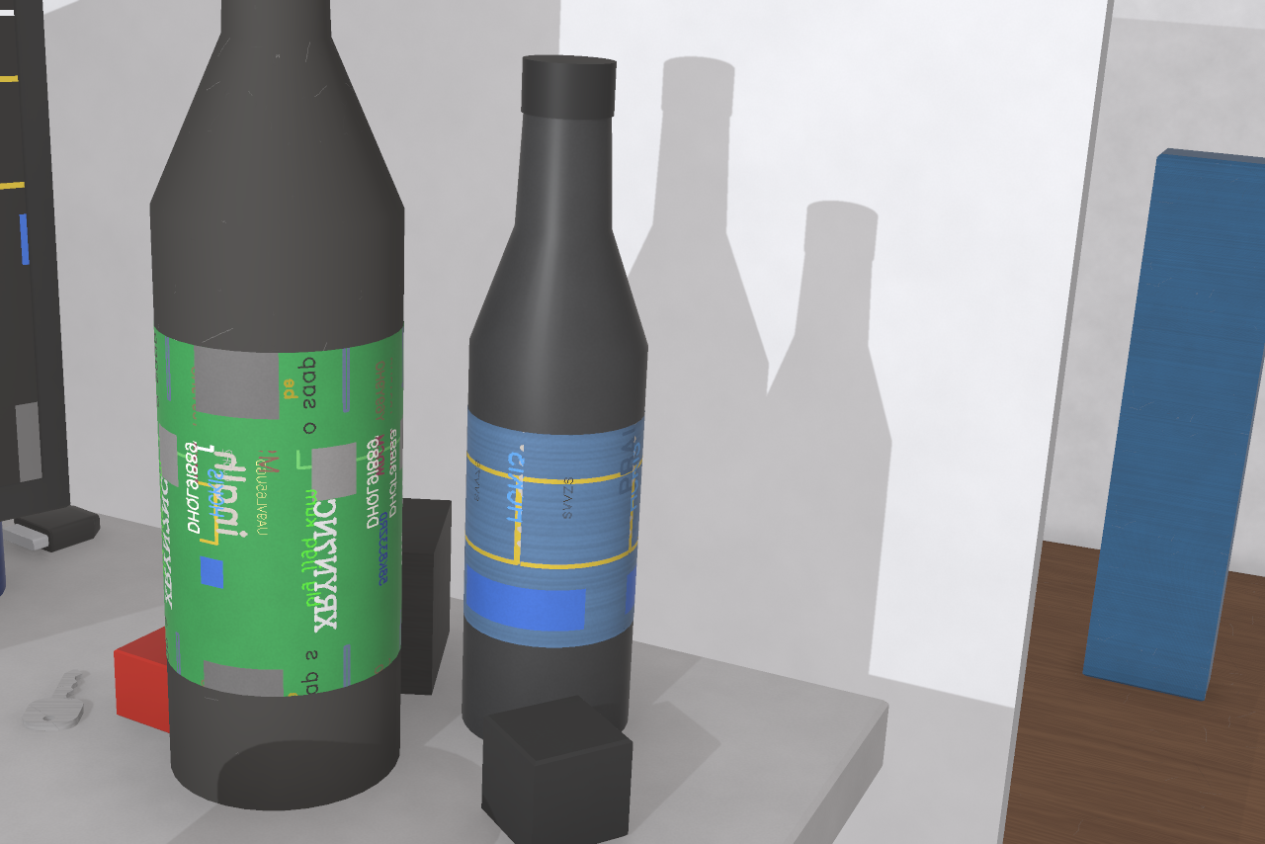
Comparing how far pixel (396,444) and the plug located at (53,529) are from the camera, the nearer is pixel (396,444).
In the real scene, the block located at (556,774) and pixel (82,190) are separated by 26.3in, point to point.
The camera is separated from the block located at (556,774) by 19.5in.
The depth of pixel (316,212) is 18.5in.
Measured from the camera, pixel (66,788) is 20.8in away.
Relative to the camera, the bottle located at (555,422) sits at a depth of 20.8in.
The segment joining pixel (66,788) and the bottle located at (555,422) has a length of 7.7in.
